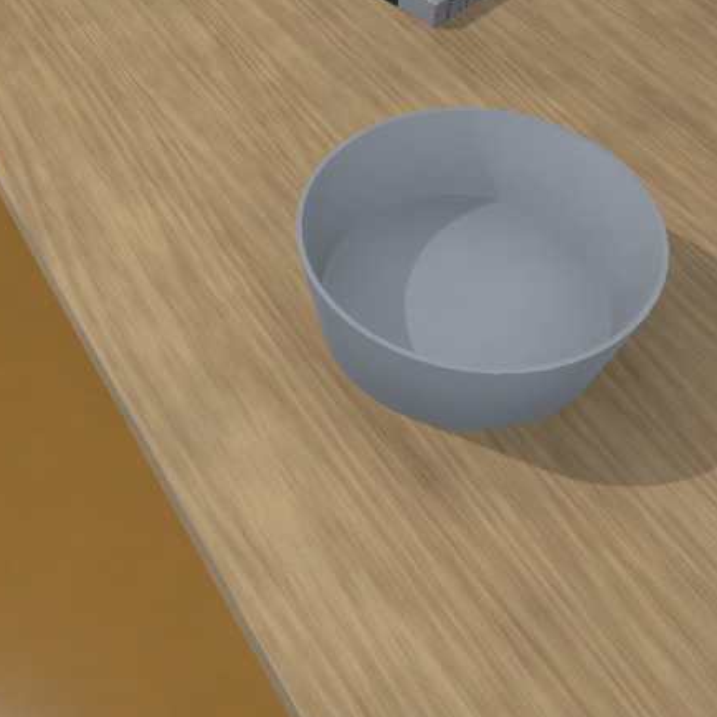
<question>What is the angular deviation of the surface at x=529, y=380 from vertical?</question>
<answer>around 9 degrees</answer>
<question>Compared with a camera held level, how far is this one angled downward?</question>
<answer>around 53 degrees</answer>
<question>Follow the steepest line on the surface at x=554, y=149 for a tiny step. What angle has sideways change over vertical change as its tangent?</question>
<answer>around 10 degrees</answer>
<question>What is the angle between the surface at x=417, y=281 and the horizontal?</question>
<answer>around 0 degrees</answer>
